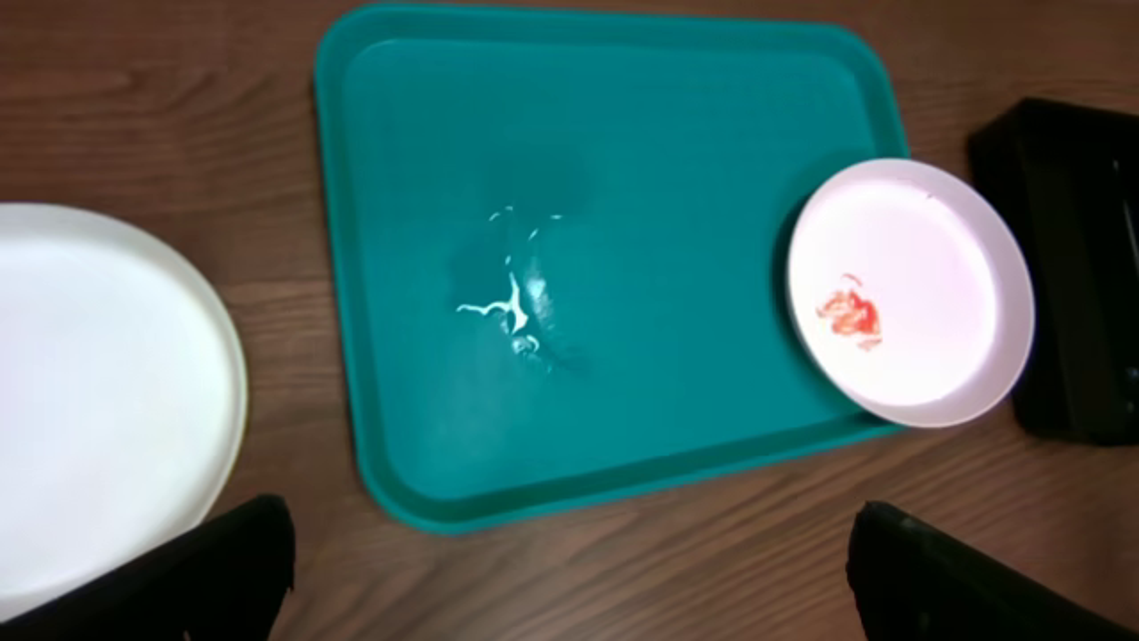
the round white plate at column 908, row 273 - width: 18.7 cm
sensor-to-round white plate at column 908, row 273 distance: 41.6 cm
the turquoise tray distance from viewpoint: 36.9 cm
